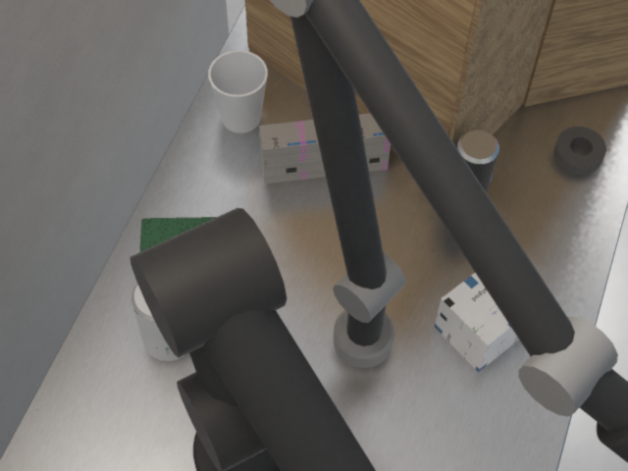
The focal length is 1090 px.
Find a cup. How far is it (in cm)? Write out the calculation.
Pixel: (238, 80)
Endpoints: (230, 51), (254, 128)
Size in the image = √((254 − 230)² + (128 − 51)²) = 81 px
True size ≈ 11.4 cm
Depth = focal length × true size ÷ size in the image = 1090 × 11.4 ÷ 81 = 153.4 cm
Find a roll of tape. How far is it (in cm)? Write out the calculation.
Pixel: (575, 160)
Endpoints: (557, 143), (603, 158)
Size in the image = √((603 − 557)² + (158 − 143)²) = 48 px
True size ≈ 6.7 cm
Depth = focal length × true size ÷ size in the image = 1090 × 6.7 ÷ 48 = 152.1 cm
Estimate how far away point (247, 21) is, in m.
1.58
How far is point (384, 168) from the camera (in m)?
1.52
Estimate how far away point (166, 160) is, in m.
1.53
